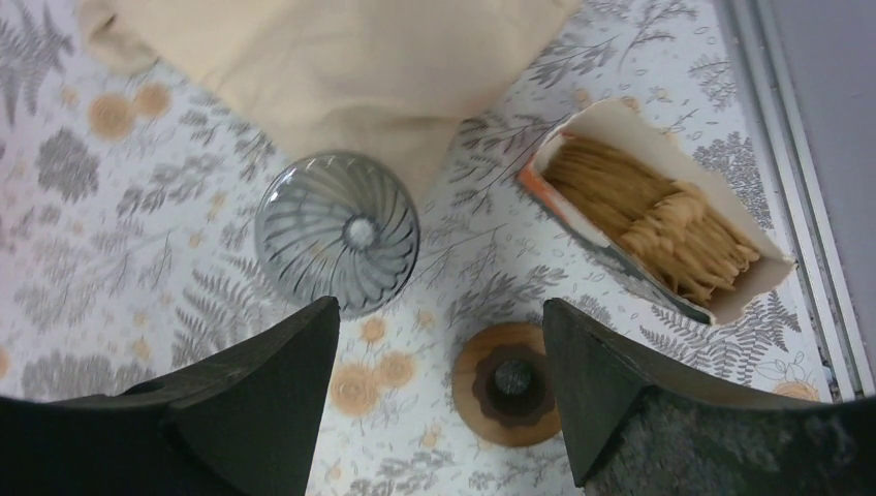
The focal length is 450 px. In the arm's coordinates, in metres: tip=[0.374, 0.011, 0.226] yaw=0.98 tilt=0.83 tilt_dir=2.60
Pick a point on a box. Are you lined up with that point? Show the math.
Box: at (606, 123)
Where the gripper would land if it went straight down: (459, 263)
Offset right in the image ≈ 0.087 m
Offset up in the image ≈ 0.086 m
Image right, in the arm's axes = (cos(yaw), sin(yaw)) = (cos(0.98), sin(0.98)) = (0.557, 0.830)
Image up, in the arm's axes = (-sin(yaw), cos(yaw)) = (-0.830, 0.557)
Move = offset right × image right + offset up × image up = 0.087 × (0.557, 0.830) + 0.086 × (-0.830, 0.557) = (-0.023, 0.120) m
Target = tip + move = (0.374, 0.011) + (-0.023, 0.120) = (0.351, 0.131) m
Distance to move = √((-0.023)² + 0.120²) = 0.122 m
Lined up (within 0.02 m)? 0.122 ≥ 0.02, so no
